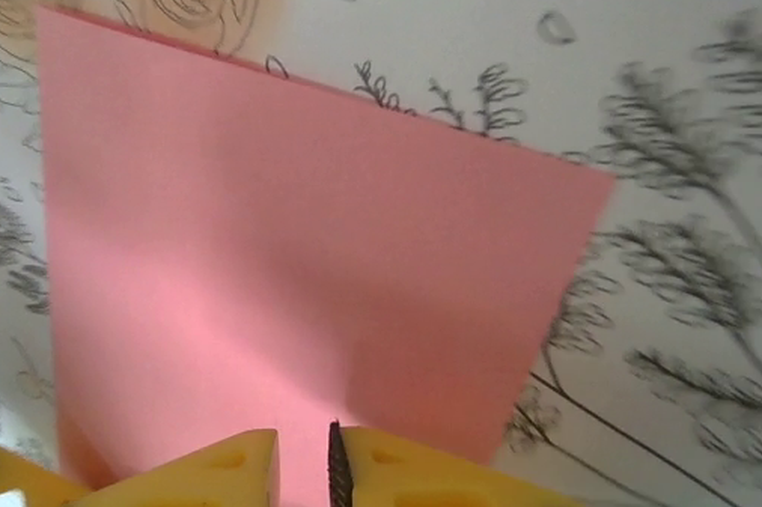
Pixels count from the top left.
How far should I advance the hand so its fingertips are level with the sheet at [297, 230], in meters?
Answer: 0.015 m.
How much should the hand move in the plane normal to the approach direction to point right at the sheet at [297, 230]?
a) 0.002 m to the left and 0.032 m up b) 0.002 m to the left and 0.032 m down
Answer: a) 0.002 m to the left and 0.032 m up
